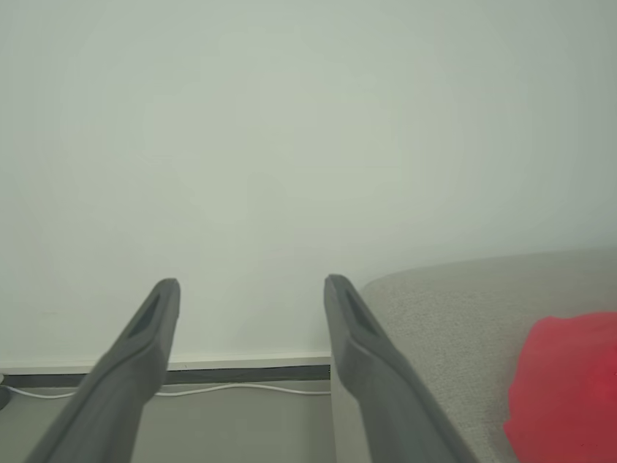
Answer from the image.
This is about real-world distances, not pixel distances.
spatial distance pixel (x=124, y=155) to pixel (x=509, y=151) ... 563 mm
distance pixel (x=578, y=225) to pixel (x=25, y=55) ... 862 mm
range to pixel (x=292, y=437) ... 645 mm
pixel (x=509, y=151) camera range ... 562 mm
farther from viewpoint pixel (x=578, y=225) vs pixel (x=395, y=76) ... pixel (x=578, y=225)
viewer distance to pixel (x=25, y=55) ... 446 mm
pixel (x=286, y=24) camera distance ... 462 mm
